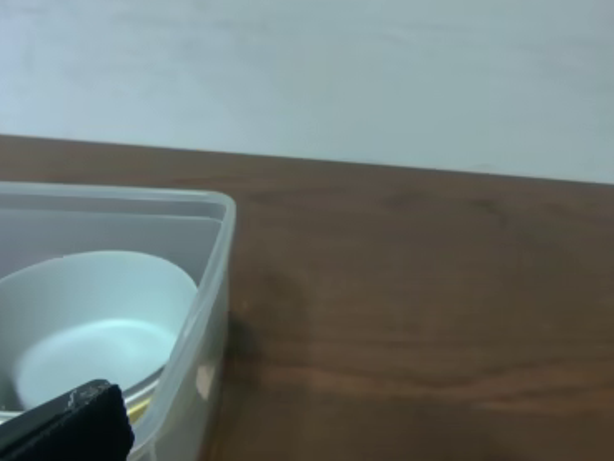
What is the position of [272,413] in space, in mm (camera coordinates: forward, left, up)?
(311, 19, -104)

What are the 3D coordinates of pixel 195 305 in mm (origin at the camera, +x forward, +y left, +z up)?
(251, 49, -34)

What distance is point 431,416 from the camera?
1.000 feet

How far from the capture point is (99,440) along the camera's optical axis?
93 millimetres

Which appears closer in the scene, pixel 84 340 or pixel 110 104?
pixel 84 340

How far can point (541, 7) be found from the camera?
19.58 inches

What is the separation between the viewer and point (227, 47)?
1.866 feet

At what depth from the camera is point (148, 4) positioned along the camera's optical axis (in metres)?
0.560

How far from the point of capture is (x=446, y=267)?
435 mm

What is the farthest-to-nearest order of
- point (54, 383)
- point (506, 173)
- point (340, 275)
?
point (506, 173)
point (340, 275)
point (54, 383)

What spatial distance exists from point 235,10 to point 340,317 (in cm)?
33.8

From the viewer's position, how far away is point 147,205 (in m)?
0.330

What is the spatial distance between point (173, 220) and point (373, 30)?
316 millimetres

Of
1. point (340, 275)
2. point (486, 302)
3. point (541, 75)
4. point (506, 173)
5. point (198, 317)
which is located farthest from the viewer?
point (506, 173)

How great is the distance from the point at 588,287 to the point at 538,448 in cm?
17.9

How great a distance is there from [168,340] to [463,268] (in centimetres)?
23.9

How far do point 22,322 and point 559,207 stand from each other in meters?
0.472

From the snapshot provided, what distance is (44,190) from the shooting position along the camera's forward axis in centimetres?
33.6

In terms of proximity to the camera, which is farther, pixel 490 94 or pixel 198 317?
pixel 490 94

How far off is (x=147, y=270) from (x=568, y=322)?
289 millimetres

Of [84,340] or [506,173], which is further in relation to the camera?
[506,173]

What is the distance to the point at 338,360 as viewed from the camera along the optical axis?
346mm

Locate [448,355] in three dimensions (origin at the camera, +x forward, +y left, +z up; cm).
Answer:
(34.8, -9.4, -8.3)
